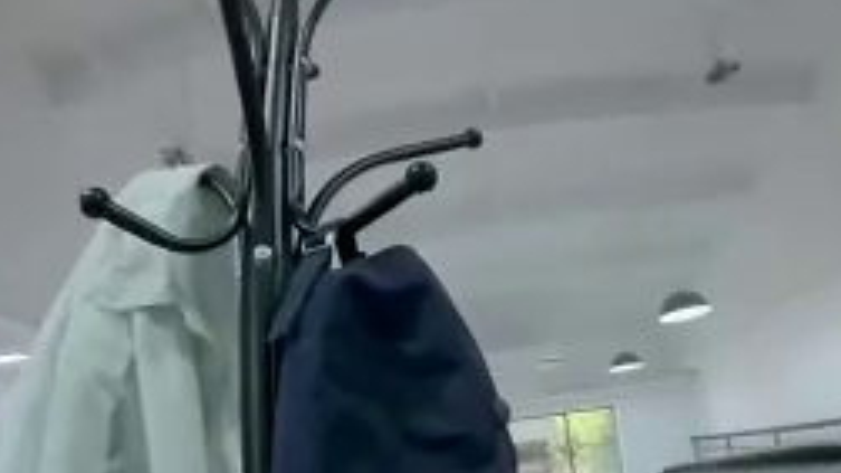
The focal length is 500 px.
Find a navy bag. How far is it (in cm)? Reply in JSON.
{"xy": [373, 407], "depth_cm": 26.6}
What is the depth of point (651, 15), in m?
2.82
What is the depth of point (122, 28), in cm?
234.6
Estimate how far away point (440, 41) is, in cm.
296.7
